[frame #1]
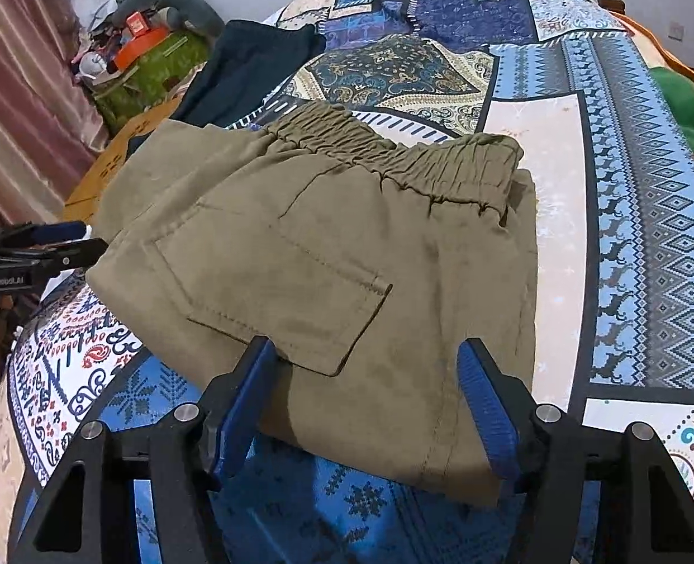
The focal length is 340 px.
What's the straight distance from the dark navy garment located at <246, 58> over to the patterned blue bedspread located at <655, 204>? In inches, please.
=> It's about 21.4 in.
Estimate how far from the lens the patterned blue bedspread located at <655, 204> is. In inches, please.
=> That's 5.3 in.
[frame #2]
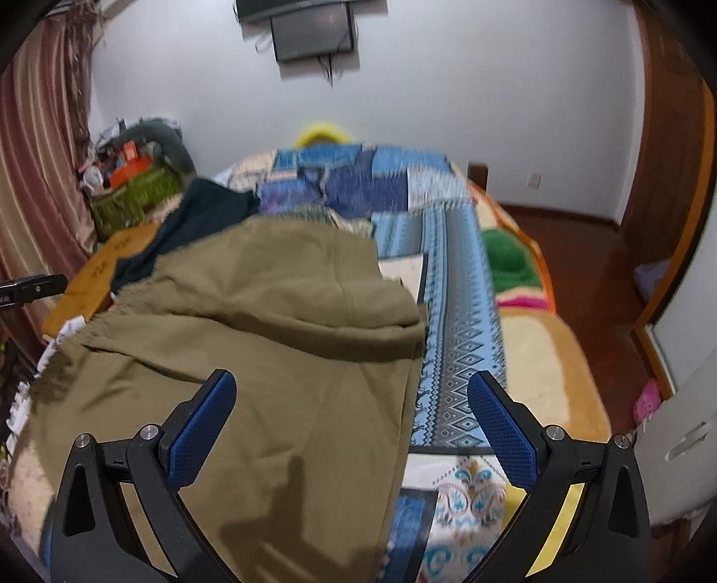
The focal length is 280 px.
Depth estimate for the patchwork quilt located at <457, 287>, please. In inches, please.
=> About 11.8 in.
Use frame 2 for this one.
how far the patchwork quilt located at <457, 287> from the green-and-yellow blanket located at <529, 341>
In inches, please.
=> Roughly 4.4 in in a straight line.
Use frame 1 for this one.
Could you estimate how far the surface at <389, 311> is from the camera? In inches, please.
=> Estimated at 5.4 in.
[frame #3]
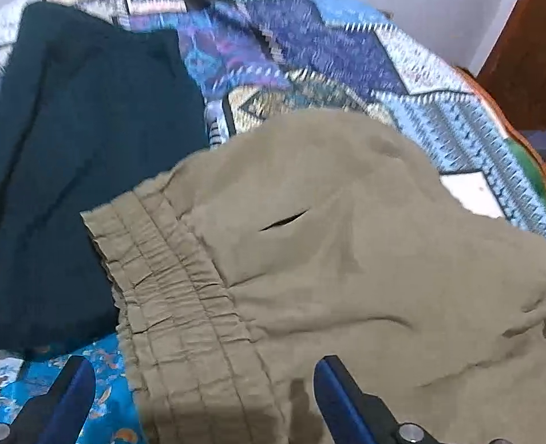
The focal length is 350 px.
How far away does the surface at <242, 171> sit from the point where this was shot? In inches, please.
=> Its depth is about 8.5 in.
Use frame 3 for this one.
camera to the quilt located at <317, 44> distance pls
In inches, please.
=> Estimated at 19.1 in.
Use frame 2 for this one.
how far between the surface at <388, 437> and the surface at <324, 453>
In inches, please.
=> Roughly 1.8 in in a straight line.
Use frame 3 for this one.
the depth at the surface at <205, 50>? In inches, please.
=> The surface at <205, 50> sits about 17.4 in away.
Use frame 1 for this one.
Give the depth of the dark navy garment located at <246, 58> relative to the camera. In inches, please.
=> It's 17.2 in away.
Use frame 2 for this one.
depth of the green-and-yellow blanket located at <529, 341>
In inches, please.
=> Close to 8.1 in.
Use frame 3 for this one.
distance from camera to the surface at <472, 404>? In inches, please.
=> It's 5.5 in away.
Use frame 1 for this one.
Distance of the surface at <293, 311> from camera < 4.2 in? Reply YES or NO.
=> NO
